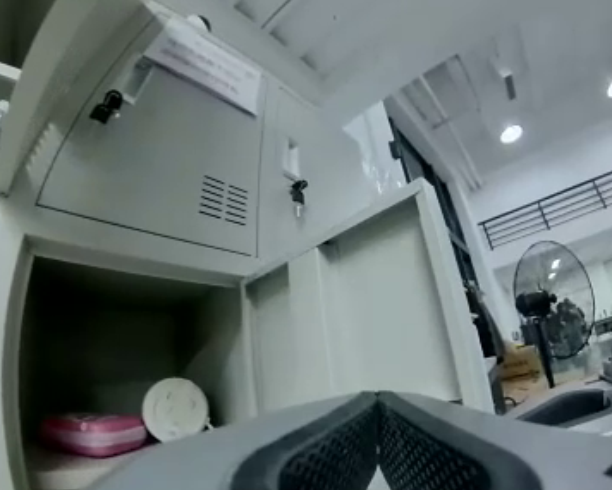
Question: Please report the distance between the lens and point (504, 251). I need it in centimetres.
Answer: 485.6 cm, roughly.

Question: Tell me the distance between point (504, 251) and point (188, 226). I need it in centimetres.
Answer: approx 651.6 cm

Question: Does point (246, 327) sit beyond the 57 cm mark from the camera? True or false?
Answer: false

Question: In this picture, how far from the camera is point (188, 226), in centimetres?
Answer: I'd say 31.4 cm.

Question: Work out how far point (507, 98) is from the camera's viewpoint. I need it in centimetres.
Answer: Around 342.3 cm.

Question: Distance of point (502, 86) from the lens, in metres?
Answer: About 3.398 m from the camera.

